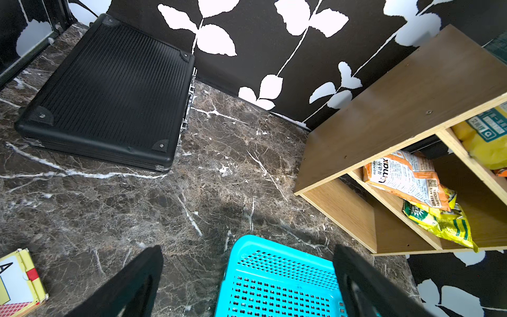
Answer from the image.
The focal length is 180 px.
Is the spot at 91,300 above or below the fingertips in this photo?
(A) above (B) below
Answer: (B) below
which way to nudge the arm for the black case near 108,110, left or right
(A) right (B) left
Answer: (B) left
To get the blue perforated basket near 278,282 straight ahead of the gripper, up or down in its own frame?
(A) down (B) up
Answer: (A) down
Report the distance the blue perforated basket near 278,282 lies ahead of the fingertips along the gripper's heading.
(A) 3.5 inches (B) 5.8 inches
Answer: (B) 5.8 inches
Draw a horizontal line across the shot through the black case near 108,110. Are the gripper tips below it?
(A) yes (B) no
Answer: (A) yes
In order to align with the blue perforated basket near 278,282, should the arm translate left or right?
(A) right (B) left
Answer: (A) right
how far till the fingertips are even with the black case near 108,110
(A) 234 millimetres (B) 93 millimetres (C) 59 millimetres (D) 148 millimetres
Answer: (A) 234 millimetres
